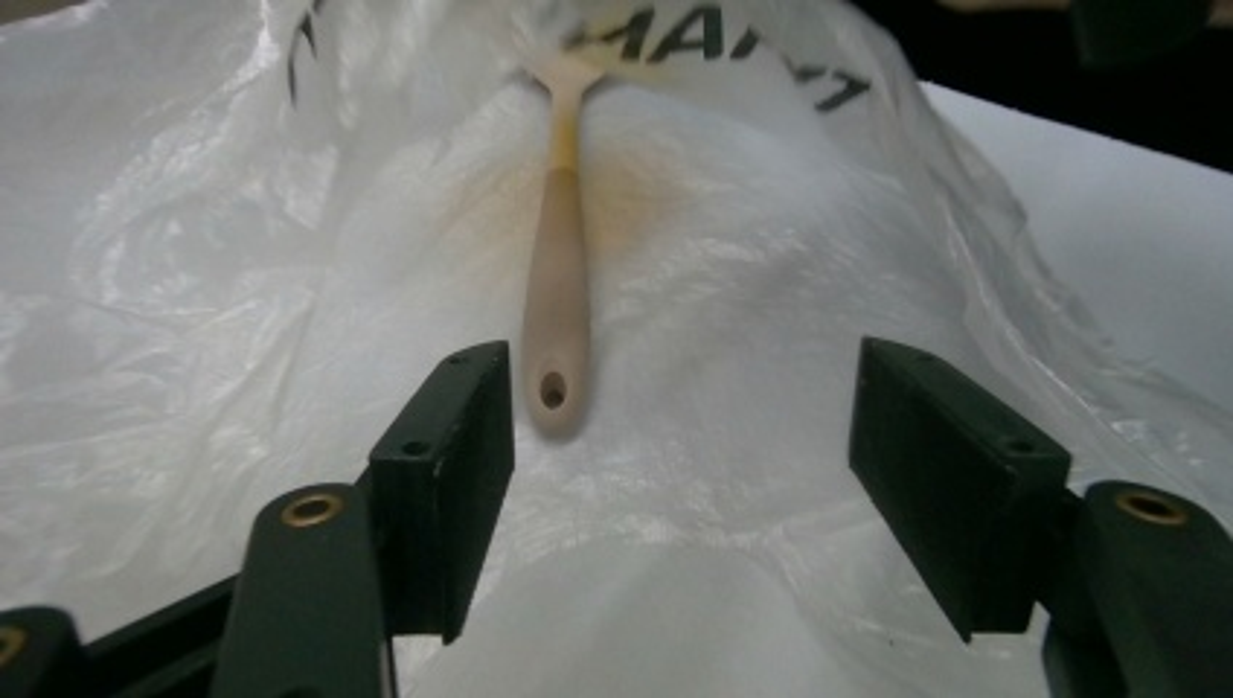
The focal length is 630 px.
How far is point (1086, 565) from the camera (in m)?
0.061
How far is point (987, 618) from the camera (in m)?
0.072
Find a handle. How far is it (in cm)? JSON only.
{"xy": [553, 321], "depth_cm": 22.1}
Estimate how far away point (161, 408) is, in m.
0.200
